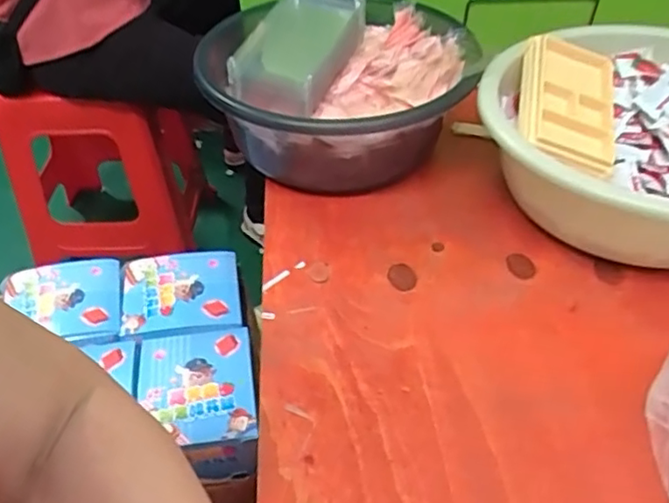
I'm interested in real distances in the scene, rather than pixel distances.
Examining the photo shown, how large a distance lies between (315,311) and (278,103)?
8.08 inches

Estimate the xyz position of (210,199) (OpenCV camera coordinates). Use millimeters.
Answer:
(-325, -136, 1608)

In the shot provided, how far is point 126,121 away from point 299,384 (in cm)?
87.2

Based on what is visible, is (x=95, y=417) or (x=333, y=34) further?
(x=333, y=34)

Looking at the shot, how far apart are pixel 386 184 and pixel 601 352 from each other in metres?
0.247

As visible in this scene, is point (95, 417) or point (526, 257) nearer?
point (95, 417)

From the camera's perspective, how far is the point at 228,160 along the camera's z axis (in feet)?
5.578

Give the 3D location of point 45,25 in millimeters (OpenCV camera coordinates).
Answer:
(-487, -379, 1029)

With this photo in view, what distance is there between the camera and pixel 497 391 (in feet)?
1.433

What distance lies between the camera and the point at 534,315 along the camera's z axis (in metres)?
0.490

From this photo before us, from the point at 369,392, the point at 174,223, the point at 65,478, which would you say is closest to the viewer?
the point at 65,478

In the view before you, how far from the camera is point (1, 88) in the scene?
1095mm

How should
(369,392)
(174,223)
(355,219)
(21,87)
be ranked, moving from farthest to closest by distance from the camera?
1. (174,223)
2. (21,87)
3. (355,219)
4. (369,392)

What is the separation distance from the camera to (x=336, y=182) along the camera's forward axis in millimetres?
579

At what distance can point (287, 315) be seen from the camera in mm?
489

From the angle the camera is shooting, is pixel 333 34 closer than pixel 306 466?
No

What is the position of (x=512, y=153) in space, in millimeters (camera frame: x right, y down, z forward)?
(137, -75, 493)

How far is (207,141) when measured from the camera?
68.89 inches

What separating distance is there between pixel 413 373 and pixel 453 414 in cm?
3.9

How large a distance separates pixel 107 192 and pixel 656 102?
1432 millimetres

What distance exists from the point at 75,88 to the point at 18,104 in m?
0.106

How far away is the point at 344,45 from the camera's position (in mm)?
664

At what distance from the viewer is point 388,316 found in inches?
19.24
